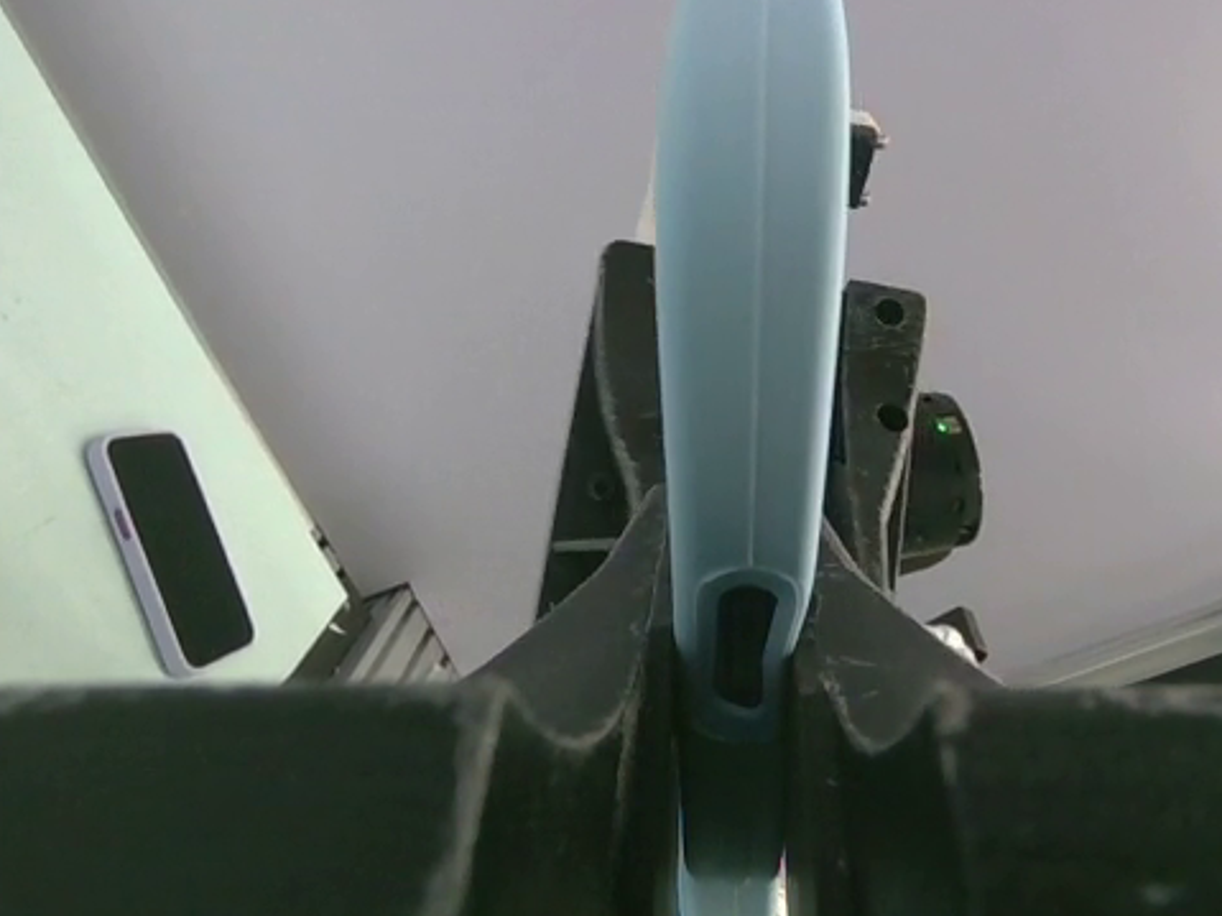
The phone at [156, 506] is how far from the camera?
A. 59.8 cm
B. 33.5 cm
A
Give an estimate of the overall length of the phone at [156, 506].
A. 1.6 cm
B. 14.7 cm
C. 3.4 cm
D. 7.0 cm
B
